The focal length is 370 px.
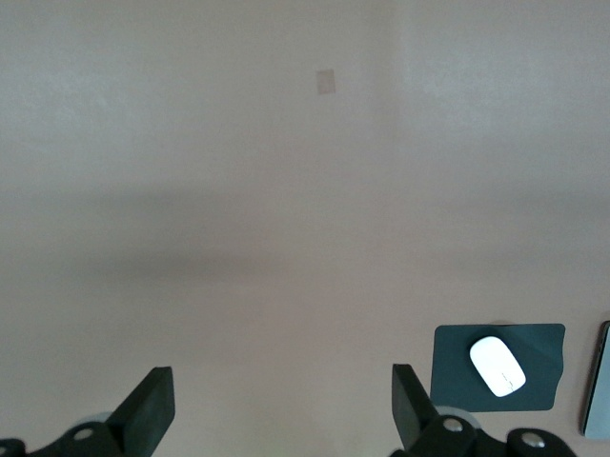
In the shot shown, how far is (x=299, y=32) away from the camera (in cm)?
46.6

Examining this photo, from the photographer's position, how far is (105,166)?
0.51m

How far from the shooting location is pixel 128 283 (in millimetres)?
549

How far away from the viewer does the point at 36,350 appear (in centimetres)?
57.8

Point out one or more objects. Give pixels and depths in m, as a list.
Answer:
- white mouse (498,367): 0.564 m

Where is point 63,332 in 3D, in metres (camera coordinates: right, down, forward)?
(-0.381, 0.156, 0.570)

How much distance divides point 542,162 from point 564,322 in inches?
10.07

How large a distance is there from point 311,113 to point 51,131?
13.83 inches

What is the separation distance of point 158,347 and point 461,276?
1.571 feet

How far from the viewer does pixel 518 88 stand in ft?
1.59

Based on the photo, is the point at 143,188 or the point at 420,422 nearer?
the point at 420,422

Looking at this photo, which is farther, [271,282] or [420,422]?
[271,282]

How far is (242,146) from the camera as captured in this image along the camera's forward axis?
501 millimetres

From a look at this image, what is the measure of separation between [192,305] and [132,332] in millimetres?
107

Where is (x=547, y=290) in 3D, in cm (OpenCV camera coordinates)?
(36.4, 8.9, 55.6)

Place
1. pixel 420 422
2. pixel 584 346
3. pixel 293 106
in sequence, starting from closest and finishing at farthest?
pixel 420 422 → pixel 293 106 → pixel 584 346

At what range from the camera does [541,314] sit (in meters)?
0.57

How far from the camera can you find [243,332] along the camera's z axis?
0.57 m
